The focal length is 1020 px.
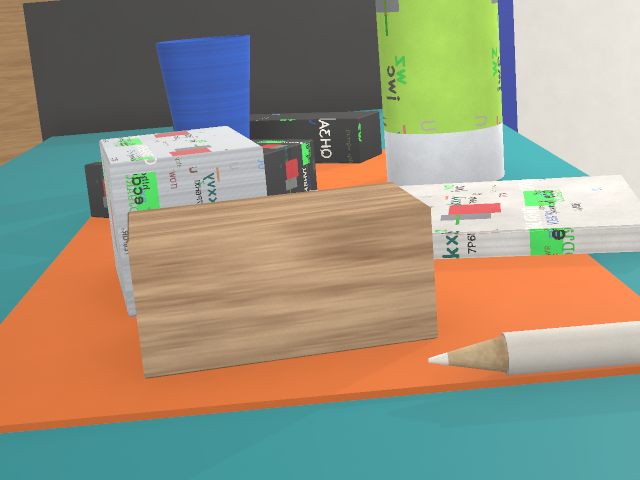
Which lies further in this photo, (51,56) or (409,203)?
(51,56)

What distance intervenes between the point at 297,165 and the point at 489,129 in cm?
14.1

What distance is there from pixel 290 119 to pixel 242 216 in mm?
481

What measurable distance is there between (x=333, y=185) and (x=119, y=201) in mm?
323

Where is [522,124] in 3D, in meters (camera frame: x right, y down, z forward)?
(0.708, -0.404, 3.561)

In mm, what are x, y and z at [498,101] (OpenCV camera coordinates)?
(129, -100, 738)

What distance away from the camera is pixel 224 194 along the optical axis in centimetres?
48.5

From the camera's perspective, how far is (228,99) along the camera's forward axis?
0.84 meters

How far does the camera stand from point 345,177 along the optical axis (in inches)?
31.81

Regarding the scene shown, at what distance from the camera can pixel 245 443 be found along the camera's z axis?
1.128ft

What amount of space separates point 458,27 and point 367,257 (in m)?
0.34

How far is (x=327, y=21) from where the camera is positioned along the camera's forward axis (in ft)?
4.12

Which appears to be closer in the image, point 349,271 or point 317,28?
point 349,271

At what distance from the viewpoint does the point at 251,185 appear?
0.49m

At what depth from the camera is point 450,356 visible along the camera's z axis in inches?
14.69

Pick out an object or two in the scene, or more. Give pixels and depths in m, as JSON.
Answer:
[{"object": "cup", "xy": [207, 82], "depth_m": 0.829}]

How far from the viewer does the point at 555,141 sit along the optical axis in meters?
3.47
